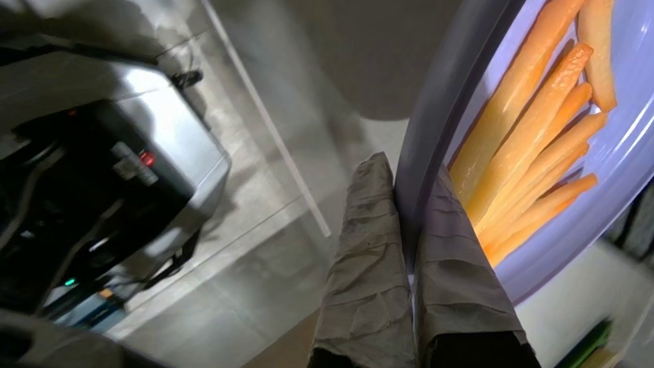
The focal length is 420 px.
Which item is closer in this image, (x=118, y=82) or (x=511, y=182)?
(x=511, y=182)

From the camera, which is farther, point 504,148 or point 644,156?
point 644,156

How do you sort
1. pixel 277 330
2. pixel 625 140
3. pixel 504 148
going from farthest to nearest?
pixel 277 330 > pixel 625 140 > pixel 504 148

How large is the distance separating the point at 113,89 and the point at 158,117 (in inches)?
3.38

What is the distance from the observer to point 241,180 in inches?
46.62

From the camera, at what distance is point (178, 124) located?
2.645ft

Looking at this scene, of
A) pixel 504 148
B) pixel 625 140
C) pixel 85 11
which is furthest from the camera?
pixel 85 11

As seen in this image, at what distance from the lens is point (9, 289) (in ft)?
2.396

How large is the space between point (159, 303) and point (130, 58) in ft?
2.626

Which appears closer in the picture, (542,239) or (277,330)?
(542,239)

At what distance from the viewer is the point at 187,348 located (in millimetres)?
1430

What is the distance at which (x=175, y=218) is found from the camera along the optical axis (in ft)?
2.961

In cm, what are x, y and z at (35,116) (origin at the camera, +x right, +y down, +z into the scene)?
(-45.0, -10.3, 69.0)

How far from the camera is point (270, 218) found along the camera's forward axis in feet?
4.293

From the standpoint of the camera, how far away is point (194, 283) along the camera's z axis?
130.4 centimetres

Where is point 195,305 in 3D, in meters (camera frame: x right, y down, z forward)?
(-0.413, 0.384, 1.351)

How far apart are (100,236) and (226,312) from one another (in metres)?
0.639

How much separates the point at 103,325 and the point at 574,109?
959 millimetres

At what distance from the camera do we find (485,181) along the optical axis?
0.143m

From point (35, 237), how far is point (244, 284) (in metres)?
0.702

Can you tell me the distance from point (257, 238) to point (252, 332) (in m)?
0.437

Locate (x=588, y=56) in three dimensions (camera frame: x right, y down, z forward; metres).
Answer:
(0.087, -0.043, 0.134)

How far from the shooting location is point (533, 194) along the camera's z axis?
0.162 meters
